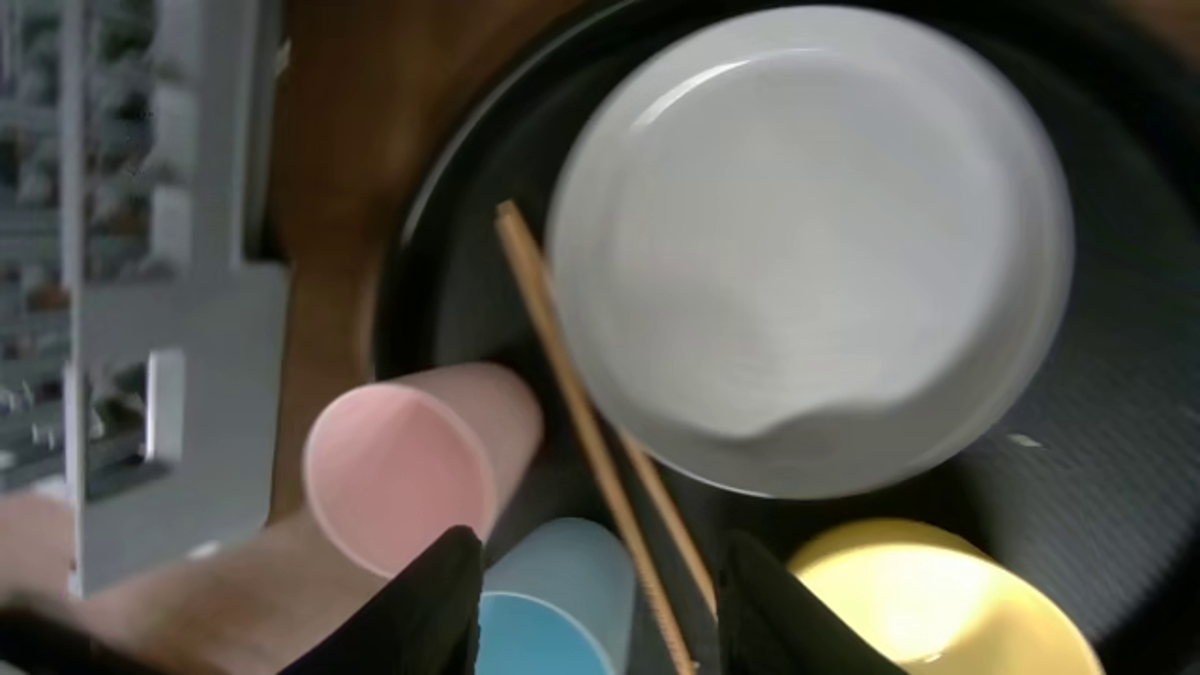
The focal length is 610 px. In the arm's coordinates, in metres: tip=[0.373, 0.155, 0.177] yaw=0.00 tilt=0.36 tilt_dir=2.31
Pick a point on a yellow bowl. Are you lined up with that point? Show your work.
Yellow bowl: pixel (940, 608)
Spot straight below the gripper: (698, 349)
Gap right in the image ~ 0.106 m
Gap up in the image ~ -0.108 m
Image right, in the arm's axes = (cos(yaw), sin(yaw)) = (cos(0.00), sin(0.00)) = (1.000, 0.000)
Image up, in the arm's axes = (-sin(yaw), cos(yaw)) = (0.000, 1.000)
Move = gap right * image right + gap up * image up = 0.106 * (1.000, 0.000) + (-0.108) * (0.000, 1.000) = (0.106, -0.108) m
Goal = tip + move = (0.373, 0.155) + (0.106, -0.108) = (0.479, 0.047) m
Length of the move = sqrt(0.106**2 + (-0.108)**2) = 0.151 m
Lined up (within 0.02 m)? 0.151 >= 0.02, so no
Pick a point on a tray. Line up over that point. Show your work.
Tray: pixel (1069, 494)
Spot straight below the gripper: (698, 349)
Gap right in the image ~ 0.147 m
Gap up in the image ~ -0.051 m
Image right, in the arm's axes = (cos(yaw), sin(yaw)) = (cos(0.00), sin(0.00)) = (1.000, 0.000)
Image up, in the arm's axes = (-sin(yaw), cos(yaw)) = (0.000, 1.000)
Move = gap right * image right + gap up * image up = 0.147 * (1.000, 0.000) + (-0.051) * (0.000, 1.000) = (0.147, -0.051) m
Goal = tip + move = (0.373, 0.155) + (0.147, -0.051) = (0.520, 0.104) m
Length of the move = sqrt(0.147**2 + (-0.051)**2) = 0.156 m
Already lined up (within 0.02 m)? 0.156 >= 0.02, so no
